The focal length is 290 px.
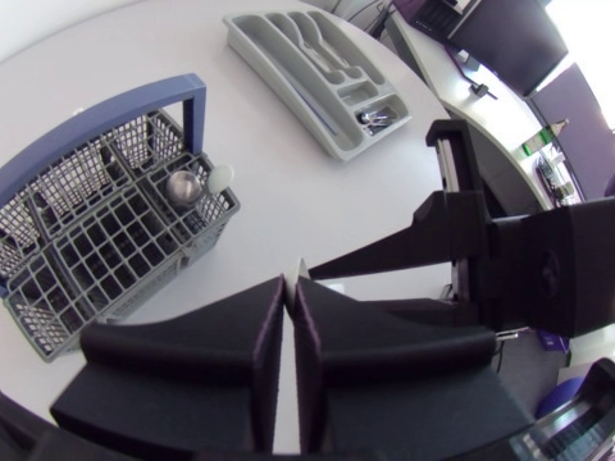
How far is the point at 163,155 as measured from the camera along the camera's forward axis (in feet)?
0.766

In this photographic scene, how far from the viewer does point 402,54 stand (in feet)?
3.287

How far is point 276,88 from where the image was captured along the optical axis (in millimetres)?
455

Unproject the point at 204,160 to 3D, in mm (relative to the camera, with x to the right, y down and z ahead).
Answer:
(-92, -62, 243)

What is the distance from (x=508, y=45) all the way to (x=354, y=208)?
112.5 centimetres

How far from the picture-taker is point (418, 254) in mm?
118

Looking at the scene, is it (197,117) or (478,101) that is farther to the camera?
(478,101)

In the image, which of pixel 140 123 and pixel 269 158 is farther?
pixel 269 158

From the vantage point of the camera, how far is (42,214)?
16.5 centimetres

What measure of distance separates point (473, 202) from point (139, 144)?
0.859 ft

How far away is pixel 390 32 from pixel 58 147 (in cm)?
140.9

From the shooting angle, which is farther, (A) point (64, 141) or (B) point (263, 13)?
(B) point (263, 13)

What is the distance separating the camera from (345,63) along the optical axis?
1.960 ft

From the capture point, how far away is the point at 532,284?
0.091 metres

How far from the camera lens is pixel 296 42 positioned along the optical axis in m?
0.520

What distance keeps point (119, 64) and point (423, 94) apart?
76.1 cm

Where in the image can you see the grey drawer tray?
(273, 64)

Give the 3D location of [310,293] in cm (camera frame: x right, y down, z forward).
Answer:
(0.1, 1.8, 8.1)
